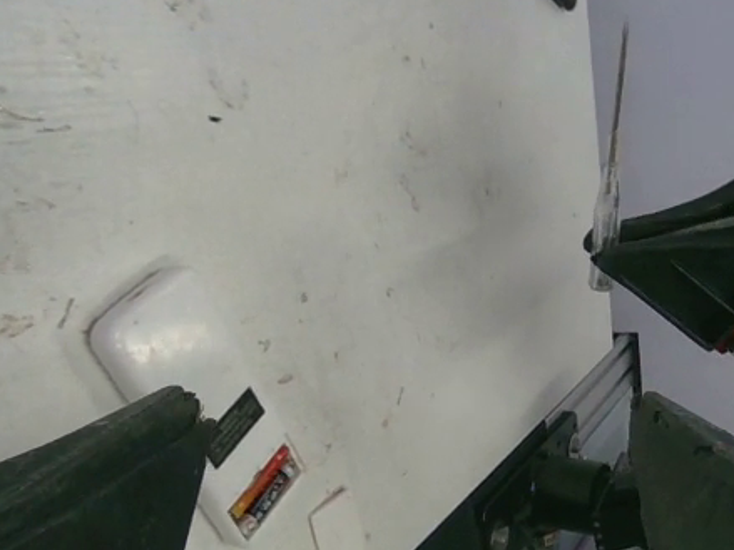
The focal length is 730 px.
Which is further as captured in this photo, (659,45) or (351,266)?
(659,45)

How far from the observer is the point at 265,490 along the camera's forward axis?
0.350 metres

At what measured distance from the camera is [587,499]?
563mm

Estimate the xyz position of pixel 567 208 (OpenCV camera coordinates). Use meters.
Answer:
(0.195, -0.064, 0.691)

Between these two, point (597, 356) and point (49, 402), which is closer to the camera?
point (49, 402)

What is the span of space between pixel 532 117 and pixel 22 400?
1.566 feet

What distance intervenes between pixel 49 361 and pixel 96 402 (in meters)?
0.026

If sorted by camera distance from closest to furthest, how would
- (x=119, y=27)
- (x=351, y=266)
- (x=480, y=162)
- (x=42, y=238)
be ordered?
(x=42, y=238), (x=119, y=27), (x=351, y=266), (x=480, y=162)

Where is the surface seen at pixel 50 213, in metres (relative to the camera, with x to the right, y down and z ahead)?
(-0.117, -0.023, 0.285)

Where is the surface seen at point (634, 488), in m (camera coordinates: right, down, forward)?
(0.210, 0.167, 0.539)

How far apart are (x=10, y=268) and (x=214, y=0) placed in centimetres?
15.7

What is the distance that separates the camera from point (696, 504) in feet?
0.328

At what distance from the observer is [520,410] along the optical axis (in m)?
0.610

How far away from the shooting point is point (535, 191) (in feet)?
2.079

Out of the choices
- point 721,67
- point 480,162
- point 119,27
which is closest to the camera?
point 119,27

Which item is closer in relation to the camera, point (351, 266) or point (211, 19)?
point (211, 19)

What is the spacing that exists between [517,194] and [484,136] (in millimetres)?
71

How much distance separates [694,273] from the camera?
0.352 metres

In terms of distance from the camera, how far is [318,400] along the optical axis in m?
0.403

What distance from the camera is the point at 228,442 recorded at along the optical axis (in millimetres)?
328

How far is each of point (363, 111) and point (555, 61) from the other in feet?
1.006

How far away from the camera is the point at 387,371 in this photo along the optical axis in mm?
455

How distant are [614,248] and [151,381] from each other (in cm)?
22.2
